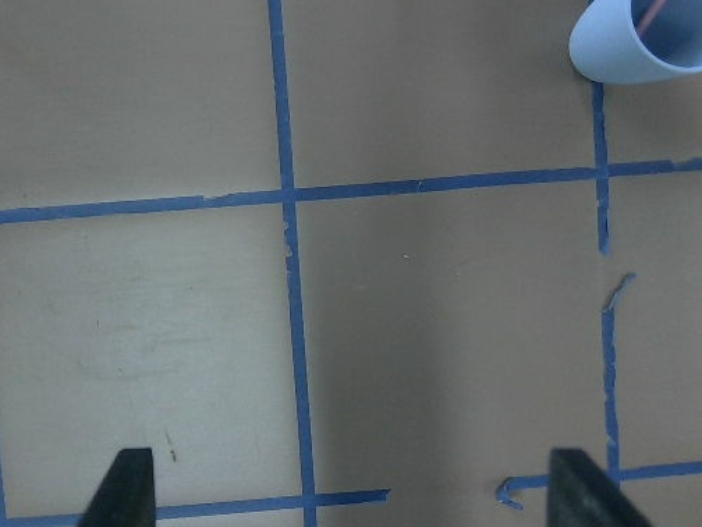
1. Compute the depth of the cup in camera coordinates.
0.464 meters
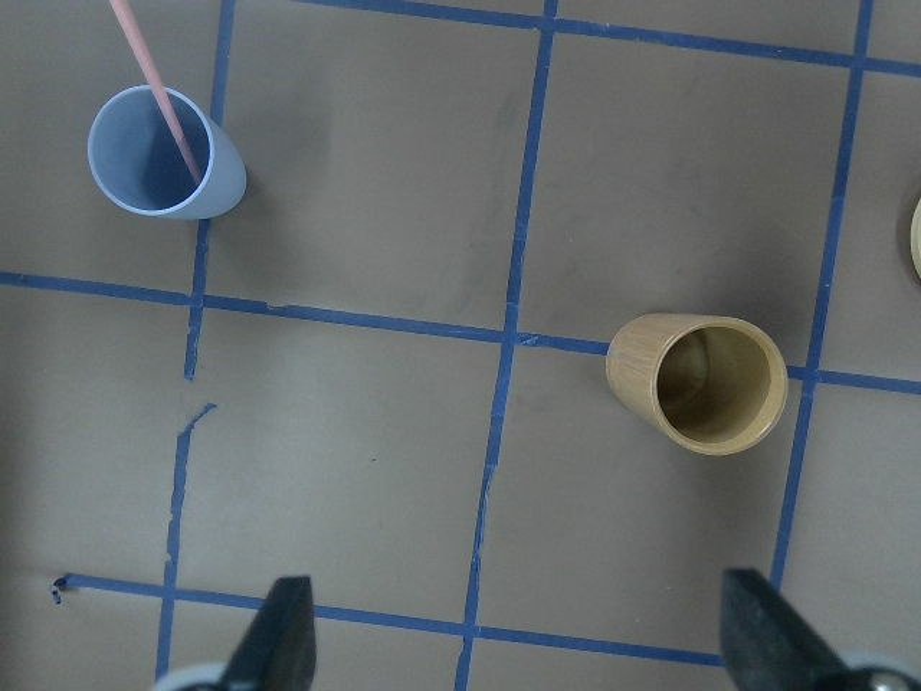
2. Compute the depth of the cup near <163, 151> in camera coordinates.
0.483 meters
